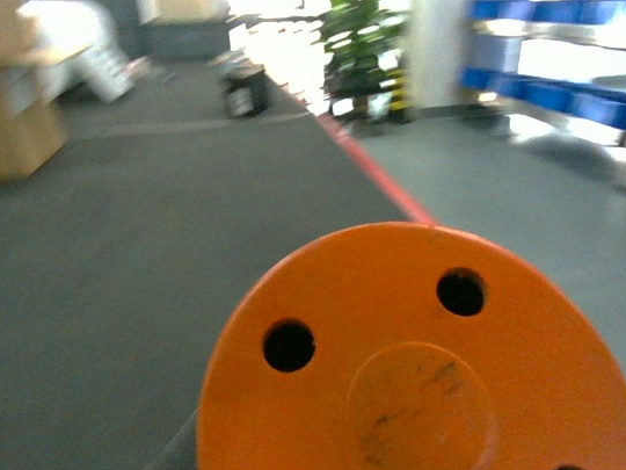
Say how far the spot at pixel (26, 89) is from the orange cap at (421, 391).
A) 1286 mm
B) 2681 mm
A)
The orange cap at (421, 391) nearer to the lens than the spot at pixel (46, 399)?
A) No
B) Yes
B)
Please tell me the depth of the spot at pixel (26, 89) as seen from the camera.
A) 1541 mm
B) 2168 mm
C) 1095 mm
C)
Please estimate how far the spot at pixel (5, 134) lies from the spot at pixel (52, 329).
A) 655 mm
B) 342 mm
A)
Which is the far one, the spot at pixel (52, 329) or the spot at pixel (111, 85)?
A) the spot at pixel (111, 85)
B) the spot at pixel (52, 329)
A)
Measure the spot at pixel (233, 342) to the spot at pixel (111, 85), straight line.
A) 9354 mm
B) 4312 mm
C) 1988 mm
C)
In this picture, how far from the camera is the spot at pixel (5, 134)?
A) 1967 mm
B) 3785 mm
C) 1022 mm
C)
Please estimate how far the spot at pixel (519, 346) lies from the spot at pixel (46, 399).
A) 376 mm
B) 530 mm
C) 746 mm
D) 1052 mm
B)
